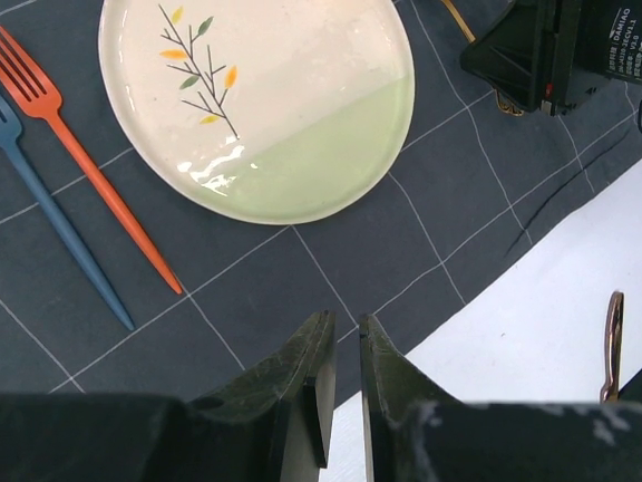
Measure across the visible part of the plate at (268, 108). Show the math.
Physical size ≈ 20.3 cm
Edge pixels: (115, 112), (411, 112)
Size in the image = 411 - 115 = 296 px
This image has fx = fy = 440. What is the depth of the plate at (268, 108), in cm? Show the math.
Distance = focal length × physical size / size in the image = 440 × 20.3 / 296 = 30.2 cm
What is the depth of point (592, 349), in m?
0.438
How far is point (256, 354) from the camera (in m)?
0.317
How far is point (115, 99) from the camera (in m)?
0.264
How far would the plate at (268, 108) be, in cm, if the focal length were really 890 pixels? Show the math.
Distance = focal length × physical size / size in the image = 890 × 20.3 / 296 = 61.0 cm
